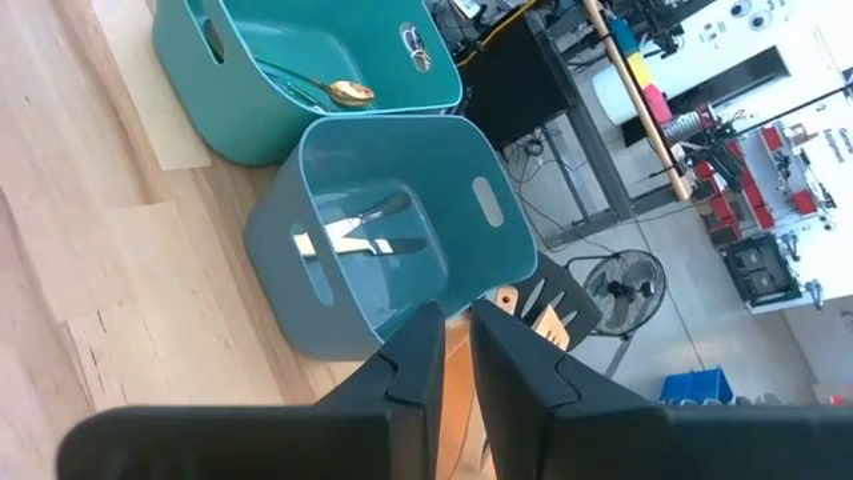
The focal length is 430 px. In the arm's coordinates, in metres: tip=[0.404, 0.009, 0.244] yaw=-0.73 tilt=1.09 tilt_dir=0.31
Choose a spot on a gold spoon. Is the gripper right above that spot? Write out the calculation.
Gold spoon: at (348, 92)
Spot straight below the gripper: (158, 415)
Gap right in the image ~ 0.100 m
Gap up in the image ~ 0.356 m
Image right, in the arm's axes = (cos(yaw), sin(yaw)) = (cos(-0.73), sin(-0.73)) = (0.745, -0.667)
Image up, in the arm's axes = (-sin(yaw), cos(yaw)) = (0.667, 0.745)
Move = gap right * image right + gap up * image up = 0.100 * (0.745, -0.667) + 0.356 * (0.667, 0.745) = (0.312, 0.199) m
Target = tip + move = (0.404, 0.009) + (0.312, 0.199) = (0.716, 0.208) m
Length of the move = sqrt(0.312**2 + 0.199**2) = 0.370 m
Lined up (within 0.02 m)? 0.370 >= 0.02, so no
